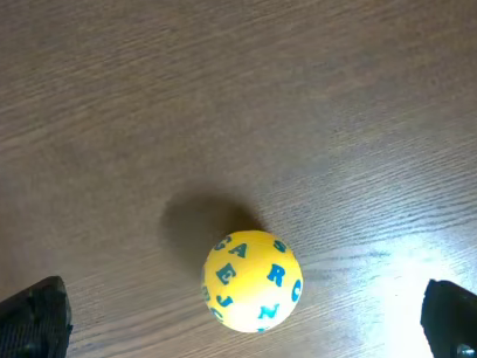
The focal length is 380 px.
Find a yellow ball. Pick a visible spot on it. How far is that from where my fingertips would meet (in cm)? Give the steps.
Where the fingertips would meet: at (249, 298), depth: about 9.5 cm
Yellow ball: at (251, 277), depth: about 22.7 cm
Ahead = object depth - fingertip depth = 22.7 - 9.5 = 13.2 cm
Right of the fingertips: about 0.1 cm
Down from the fingertips: about 3.6 cm
Distance = sqrt(ahead^2 + right^2 + down^2) = sqrt(13.2^2 + 0.1^2 + 3.6^2) = 13.7 cm
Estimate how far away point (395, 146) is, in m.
0.287
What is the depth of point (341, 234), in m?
0.293
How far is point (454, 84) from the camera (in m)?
0.284
